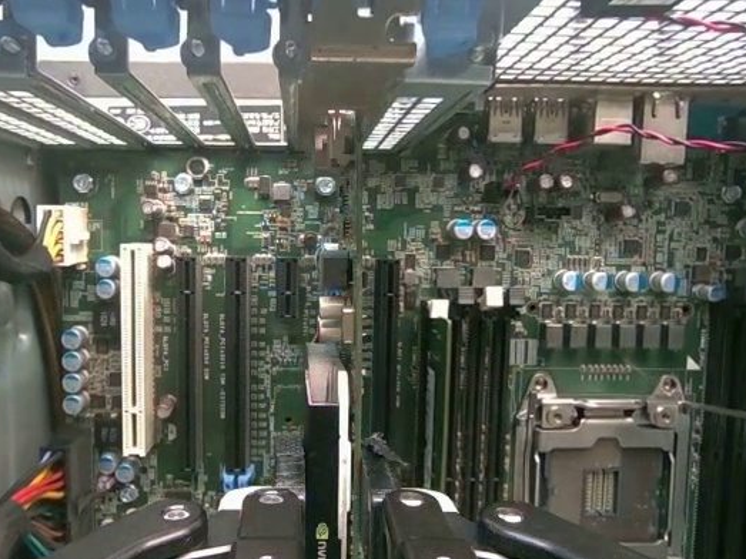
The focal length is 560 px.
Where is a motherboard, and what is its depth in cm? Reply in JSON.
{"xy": [512, 300], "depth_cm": 21.7}
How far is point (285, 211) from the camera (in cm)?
23.3
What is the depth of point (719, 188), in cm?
23.3
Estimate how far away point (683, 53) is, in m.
0.162
